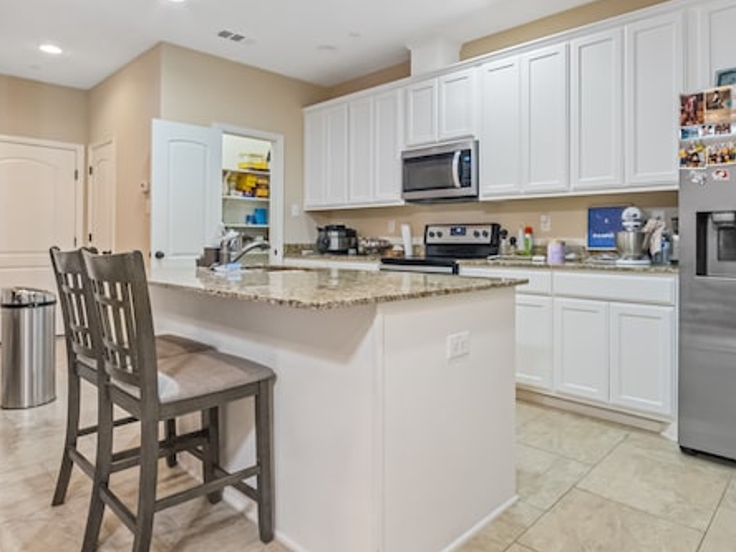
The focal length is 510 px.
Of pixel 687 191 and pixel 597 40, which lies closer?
pixel 687 191

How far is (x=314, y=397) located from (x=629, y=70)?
2.78m

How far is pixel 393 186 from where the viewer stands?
15.1 feet

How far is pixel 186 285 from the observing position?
1.91 meters

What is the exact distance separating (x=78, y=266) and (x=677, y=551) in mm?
2301

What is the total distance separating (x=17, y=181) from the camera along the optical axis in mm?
5654

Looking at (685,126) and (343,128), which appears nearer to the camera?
(685,126)

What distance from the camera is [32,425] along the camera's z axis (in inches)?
125

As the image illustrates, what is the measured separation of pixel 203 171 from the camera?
4.56m

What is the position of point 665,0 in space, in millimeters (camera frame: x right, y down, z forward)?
(1942, -1796, 3191)

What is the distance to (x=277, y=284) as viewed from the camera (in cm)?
196

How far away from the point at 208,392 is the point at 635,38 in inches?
123

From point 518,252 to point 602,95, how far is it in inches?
50.6

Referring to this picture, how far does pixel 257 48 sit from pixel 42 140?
2763mm

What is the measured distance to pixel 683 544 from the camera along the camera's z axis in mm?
1765

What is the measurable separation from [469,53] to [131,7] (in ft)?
8.58

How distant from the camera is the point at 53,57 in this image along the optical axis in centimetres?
495

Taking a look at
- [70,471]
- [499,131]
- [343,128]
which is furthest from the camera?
[343,128]

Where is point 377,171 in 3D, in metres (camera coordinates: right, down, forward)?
(0.09, -0.96, 4.74)

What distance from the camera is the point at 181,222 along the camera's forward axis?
14.7 ft

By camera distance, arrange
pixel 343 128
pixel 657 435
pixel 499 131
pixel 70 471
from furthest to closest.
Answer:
1. pixel 343 128
2. pixel 499 131
3. pixel 657 435
4. pixel 70 471

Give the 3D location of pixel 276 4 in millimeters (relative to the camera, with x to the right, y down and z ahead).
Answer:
(-653, -1956, 3729)
